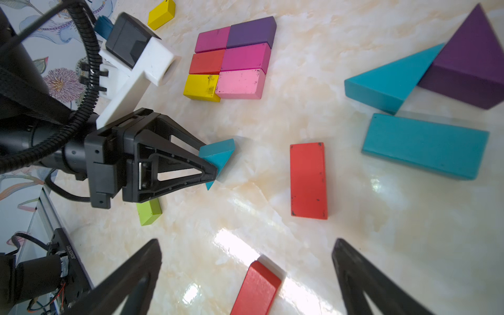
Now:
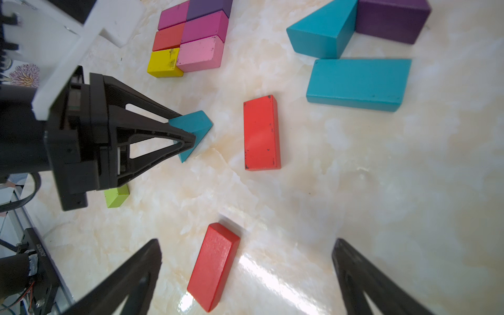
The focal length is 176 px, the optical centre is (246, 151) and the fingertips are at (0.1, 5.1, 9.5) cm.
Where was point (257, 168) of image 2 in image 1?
[304, 215]
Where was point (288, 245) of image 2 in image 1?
[334, 297]
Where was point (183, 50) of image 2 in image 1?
[223, 78]
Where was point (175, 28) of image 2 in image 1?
[214, 54]
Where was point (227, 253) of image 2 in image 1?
[271, 298]
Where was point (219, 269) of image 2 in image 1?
[262, 312]
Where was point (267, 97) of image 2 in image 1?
[317, 144]
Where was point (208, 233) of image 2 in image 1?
[249, 272]
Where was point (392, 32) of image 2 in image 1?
[463, 96]
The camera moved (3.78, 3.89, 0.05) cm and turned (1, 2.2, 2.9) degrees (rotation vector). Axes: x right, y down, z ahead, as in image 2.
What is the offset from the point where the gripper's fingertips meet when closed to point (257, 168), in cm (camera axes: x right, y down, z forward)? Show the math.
In image 1: (304, 215)
Lens distortion: small
Corrected for the turn = (304, 215) rotated by (-1, -2.2, -2.9) degrees = (300, 215)
Parallax in y = 215 - 168 = 47 px
Pixels from centre = 215 - 151 = 64 px
Depth = (focal length * move down - pixels from centre * move ahead) / parallax = (176 * 3.89 - 64 * 0.05) / 47 = (684.64 - 3.2) / 47 = 681.44 / 47 = 14.5 cm
Right of the camera = (x - centre x) * depth / focal length = (257 - 246) * 14.5 / 176 = 0.9 cm
Down from the camera = (y - centre y) * depth / focal length = (168 - 151) * 14.5 / 176 = 1.4 cm
From the fingertips = (right, down, depth) - fingertips = (0.9, 1.4, 14.5) - (0.1, 5.1, 9.5) = (0.8, -3.7, 5.0) cm
Between the fingers? no
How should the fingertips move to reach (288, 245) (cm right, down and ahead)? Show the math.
In image 1: (334, 297)
Lens distortion: small
Corrected for the turn = (334, 297) rotated by (-1, -2.2, -2.9) degrees = (334, 295)
Parallax in y = 295 - 245 = 50 px
Pixels from centre = 295 - 151 = 144 px
Depth = (focal length * move down - pixels from centre * move ahead) / parallax = (176 * 3.89 - 144 * 0.05) / 50 = (684.64 - 7.2) / 50 = 677.44 / 50 = 13.5 cm
Right of the camera: about 3.3 cm
Down from the camera: about 6.8 cm
From the fingertips = (right, down, depth) - fingertips = (3.3, 6.8, 13.5) - (0.1, 5.1, 9.5) = (3.2, 1.7, 4.0) cm
Between the fingers? no
